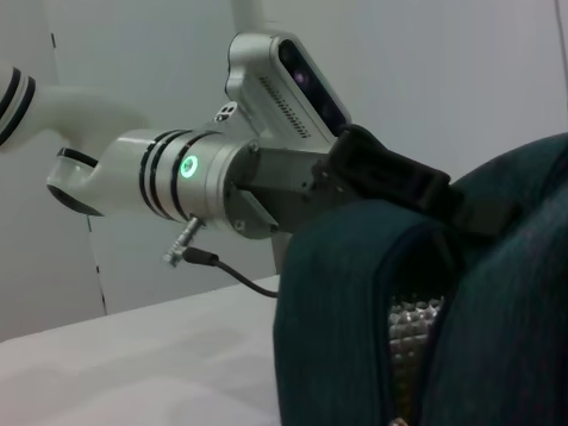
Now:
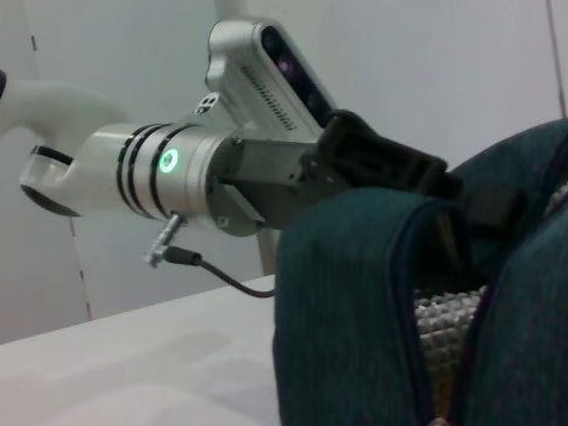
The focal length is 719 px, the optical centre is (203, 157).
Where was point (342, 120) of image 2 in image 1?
[352, 134]
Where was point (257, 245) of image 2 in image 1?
[271, 248]
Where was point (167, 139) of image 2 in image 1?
[187, 146]
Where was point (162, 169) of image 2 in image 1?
[183, 174]
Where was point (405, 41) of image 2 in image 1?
[419, 47]
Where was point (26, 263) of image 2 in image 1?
[44, 258]
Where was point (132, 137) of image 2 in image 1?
[155, 143]
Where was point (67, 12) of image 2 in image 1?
[87, 12]
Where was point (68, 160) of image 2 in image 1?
[93, 162]
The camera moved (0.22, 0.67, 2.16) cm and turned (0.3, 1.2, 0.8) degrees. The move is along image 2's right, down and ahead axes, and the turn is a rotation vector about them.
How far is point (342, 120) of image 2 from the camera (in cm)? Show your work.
Same point in image 1: (352, 134)
Lens distortion: small
Corrected for the turn = (352, 134) rotated by (-0.3, -1.2, -0.8) degrees = (336, 136)
Parallax in y = 136 - 120 = 16 px
Pixels from centre = 136 - 157 = -21 px
Depth = (focal length × move down - pixels from centre × move ahead) / parallax = (719 × 0.67 - (-21) × 2.16) / 16 = (481.73 - (-45.36)) / 16 = 527.09 / 16 = 32.9 cm
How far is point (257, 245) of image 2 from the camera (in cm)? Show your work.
Same point in image 1: (271, 248)
Lens distortion: small
Corrected for the turn = (271, 248) rotated by (-0.3, -1.2, -0.8) degrees = (257, 251)
Parallax in y = 251 - 245 = 6 px, too small to triangulate
Estimated depth ≈ 154.5 cm
